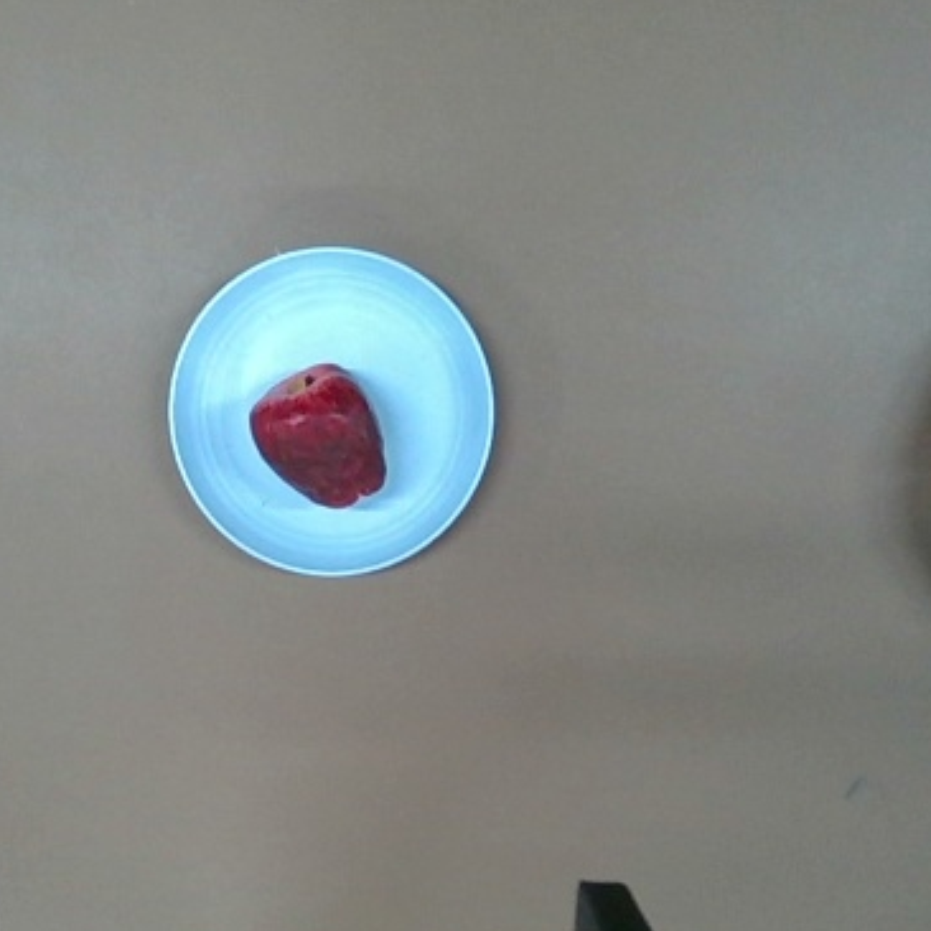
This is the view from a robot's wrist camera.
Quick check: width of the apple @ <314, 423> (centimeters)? 6.6 centimeters.
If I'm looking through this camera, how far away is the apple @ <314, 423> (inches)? 21.8 inches.
